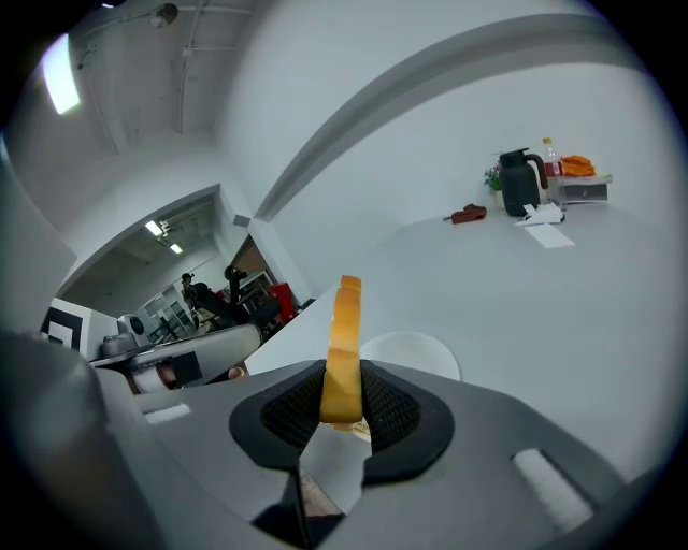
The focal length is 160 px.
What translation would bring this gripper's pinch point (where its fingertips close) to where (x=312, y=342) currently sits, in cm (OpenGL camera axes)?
(-5.9, -8.1, -20.7)

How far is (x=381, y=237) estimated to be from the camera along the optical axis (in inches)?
40.32

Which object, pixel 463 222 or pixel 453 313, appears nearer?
pixel 453 313

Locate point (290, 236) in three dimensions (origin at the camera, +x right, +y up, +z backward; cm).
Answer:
(-59.6, 43.6, -171.9)

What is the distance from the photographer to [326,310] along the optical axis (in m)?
0.404

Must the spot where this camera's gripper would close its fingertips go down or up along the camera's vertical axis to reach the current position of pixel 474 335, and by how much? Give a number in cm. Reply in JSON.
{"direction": "down", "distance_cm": 2.2}

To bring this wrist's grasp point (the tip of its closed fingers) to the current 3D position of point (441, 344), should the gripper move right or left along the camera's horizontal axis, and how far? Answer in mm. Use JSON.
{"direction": "right", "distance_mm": 127}

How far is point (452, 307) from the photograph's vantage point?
22.8cm

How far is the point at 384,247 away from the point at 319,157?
0.816 meters

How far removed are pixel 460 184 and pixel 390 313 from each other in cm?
71.6

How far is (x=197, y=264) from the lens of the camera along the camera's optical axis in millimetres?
4181

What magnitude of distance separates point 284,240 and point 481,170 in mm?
1879

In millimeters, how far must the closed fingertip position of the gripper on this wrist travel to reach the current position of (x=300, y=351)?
231

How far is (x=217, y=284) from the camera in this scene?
4.607 metres

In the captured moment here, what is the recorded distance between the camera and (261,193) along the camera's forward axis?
1.365 meters

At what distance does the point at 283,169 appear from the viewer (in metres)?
1.026

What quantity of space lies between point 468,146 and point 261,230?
6.679 ft

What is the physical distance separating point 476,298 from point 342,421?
257 mm

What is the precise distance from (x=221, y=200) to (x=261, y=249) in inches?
33.91

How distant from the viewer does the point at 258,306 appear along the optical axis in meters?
1.565

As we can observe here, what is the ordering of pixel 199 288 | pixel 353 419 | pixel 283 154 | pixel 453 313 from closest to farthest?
1. pixel 353 419
2. pixel 453 313
3. pixel 283 154
4. pixel 199 288

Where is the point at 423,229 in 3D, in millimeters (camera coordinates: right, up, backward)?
(350, 211, -672)

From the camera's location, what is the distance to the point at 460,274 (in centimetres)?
28.6

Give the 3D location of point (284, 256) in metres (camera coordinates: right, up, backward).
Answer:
(-0.767, 0.255, -1.985)

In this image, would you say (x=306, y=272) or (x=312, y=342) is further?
(x=306, y=272)

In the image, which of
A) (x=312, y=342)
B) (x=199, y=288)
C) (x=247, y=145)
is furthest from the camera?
(x=199, y=288)
